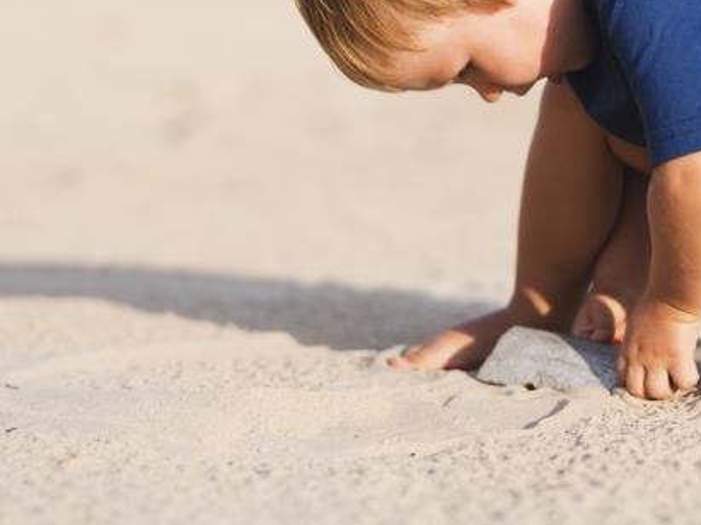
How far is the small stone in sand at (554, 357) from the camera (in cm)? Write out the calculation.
Opposite edges: (480, 365), (618, 378)
Actual size ≈ 20.6 cm
Apparent size = sqrt((618 - 480)^2 + (378 - 365)^2) = 139 px
Focal length ≈ 1570 px
Depth = focal length * actual size / apparent size = 1570 * 20.6 / 139 = 232.7 cm
